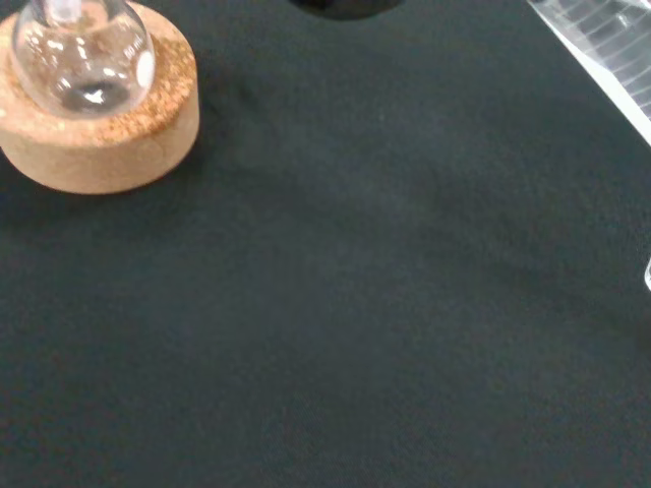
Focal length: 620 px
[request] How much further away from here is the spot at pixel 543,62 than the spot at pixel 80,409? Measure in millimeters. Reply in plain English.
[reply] Depth-wise, the spot at pixel 543,62 exceeds the spot at pixel 80,409 by 122 mm.
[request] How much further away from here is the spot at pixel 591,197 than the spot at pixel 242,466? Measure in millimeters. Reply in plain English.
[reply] Depth-wise, the spot at pixel 591,197 exceeds the spot at pixel 242,466 by 81 mm.
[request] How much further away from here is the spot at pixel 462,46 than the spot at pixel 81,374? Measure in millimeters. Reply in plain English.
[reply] Depth-wise, the spot at pixel 462,46 exceeds the spot at pixel 81,374 by 113 mm.
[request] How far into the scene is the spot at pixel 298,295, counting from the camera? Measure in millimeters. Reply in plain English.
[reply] The picture puts the spot at pixel 298,295 at a depth of 230 mm.
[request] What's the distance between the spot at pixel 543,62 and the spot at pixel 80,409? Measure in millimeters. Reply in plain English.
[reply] The 3D distance between the spot at pixel 543,62 and the spot at pixel 80,409 comes to 267 mm.
